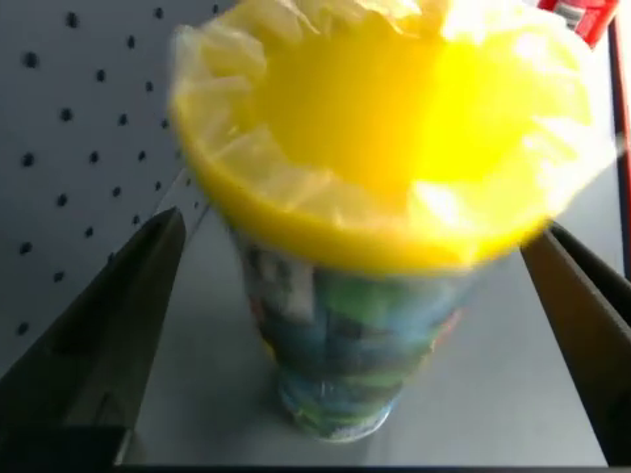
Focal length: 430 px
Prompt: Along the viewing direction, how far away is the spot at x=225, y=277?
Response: Roughly 28.5 cm from the viewpoint.

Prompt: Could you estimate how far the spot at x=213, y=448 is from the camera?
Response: Depth: 22.9 cm.

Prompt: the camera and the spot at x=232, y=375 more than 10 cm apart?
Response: yes

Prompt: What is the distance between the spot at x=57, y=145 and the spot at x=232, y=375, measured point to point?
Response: Somewhere around 15.0 cm.

